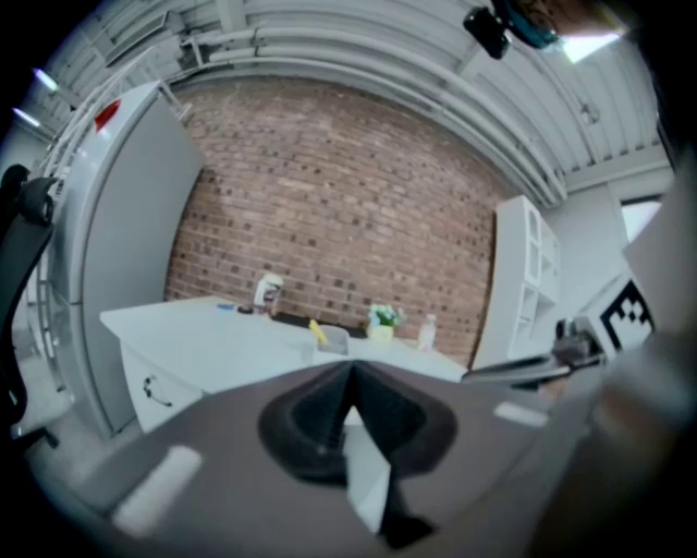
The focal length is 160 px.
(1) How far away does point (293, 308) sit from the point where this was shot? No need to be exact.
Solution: 80 cm
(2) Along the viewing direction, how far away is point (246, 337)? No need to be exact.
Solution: 43 cm
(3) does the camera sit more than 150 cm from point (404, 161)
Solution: no
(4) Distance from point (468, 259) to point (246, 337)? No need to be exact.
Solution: 133 cm
